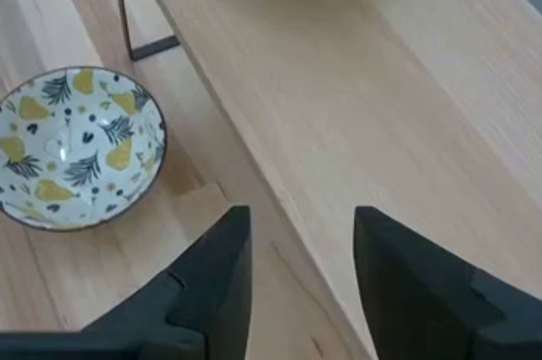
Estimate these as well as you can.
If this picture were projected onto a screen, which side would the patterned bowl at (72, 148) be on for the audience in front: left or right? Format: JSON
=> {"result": "left"}
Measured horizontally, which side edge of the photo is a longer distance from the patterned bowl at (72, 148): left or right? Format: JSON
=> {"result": "right"}
